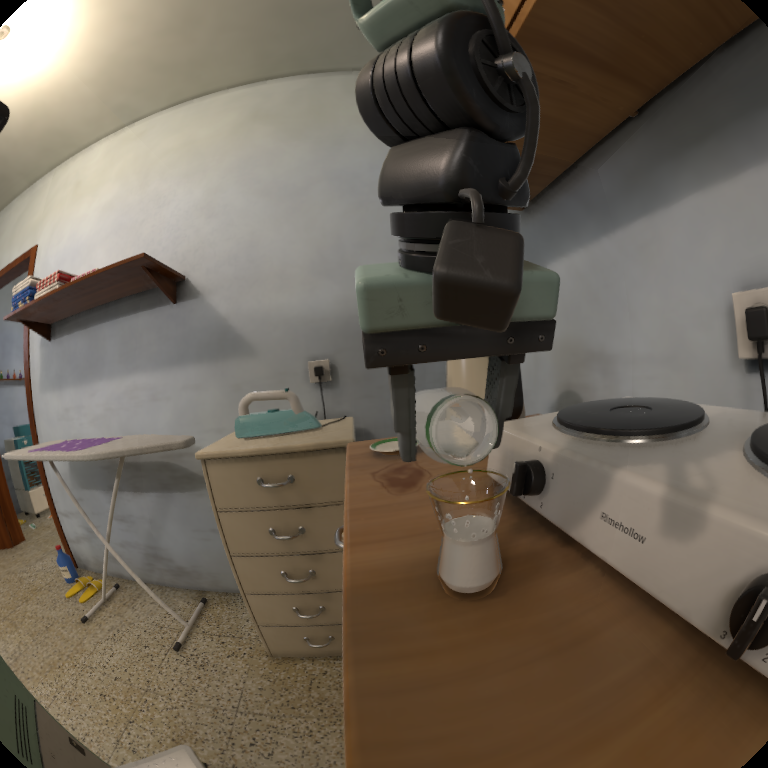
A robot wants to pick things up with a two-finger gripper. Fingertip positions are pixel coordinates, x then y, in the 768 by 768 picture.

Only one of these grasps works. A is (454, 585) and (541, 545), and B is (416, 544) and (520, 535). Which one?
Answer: B

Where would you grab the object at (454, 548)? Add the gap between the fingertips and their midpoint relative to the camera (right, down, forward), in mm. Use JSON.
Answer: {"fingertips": [[414, 540], [523, 555]], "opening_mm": 72, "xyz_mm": [50, 101, 171]}

